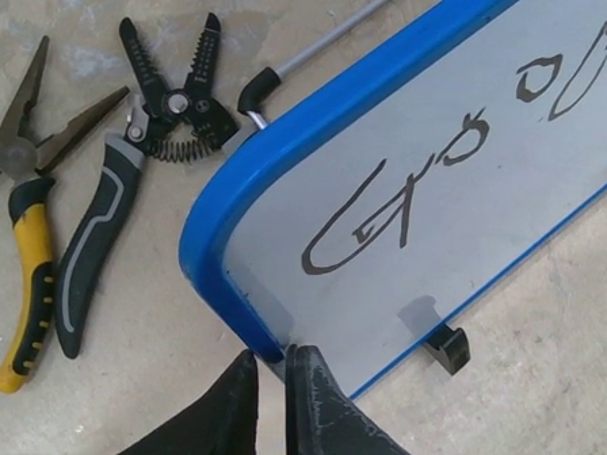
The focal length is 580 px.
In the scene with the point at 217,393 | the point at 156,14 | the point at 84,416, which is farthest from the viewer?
the point at 156,14

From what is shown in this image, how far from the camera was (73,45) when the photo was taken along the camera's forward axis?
28.8 cm

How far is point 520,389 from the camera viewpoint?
0.980 ft

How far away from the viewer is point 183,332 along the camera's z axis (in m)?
0.28

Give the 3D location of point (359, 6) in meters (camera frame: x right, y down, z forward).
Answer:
(0.030, -0.116, 0.311)

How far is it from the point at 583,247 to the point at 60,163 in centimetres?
27.3

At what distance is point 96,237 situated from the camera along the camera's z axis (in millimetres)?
269

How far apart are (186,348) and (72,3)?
17.7 cm

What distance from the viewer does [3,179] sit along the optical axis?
274mm

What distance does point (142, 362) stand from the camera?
0.899ft

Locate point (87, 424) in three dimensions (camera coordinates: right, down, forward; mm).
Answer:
(-101, 92, 267)

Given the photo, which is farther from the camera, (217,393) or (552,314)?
(552,314)

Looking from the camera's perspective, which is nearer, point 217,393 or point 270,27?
point 217,393

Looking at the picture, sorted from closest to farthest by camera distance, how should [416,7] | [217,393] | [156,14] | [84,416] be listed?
[217,393], [84,416], [156,14], [416,7]

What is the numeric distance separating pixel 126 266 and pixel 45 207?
4.6cm

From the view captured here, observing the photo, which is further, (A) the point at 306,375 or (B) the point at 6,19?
(B) the point at 6,19

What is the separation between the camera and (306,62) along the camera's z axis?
0.30 meters

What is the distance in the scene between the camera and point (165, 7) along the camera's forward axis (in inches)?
11.67

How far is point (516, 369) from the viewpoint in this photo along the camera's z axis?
0.984ft

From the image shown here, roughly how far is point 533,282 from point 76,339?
0.23 meters

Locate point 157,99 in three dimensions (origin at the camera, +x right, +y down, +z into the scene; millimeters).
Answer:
(-69, -61, 282)

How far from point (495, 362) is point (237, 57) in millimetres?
205

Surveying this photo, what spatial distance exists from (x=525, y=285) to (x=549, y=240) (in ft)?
0.09
